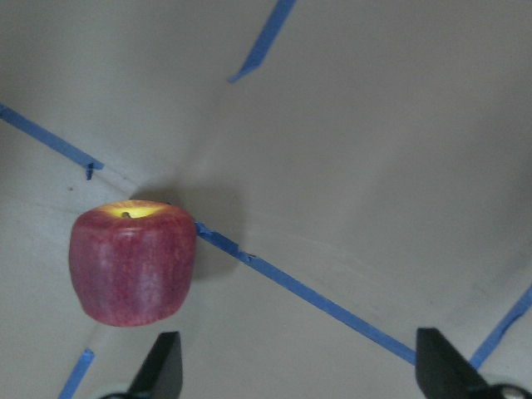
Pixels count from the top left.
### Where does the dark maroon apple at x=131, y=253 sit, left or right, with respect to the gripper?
left

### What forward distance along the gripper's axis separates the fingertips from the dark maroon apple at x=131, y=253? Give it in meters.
0.058 m

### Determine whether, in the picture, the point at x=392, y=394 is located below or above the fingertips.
below

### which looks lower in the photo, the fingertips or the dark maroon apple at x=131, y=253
the fingertips

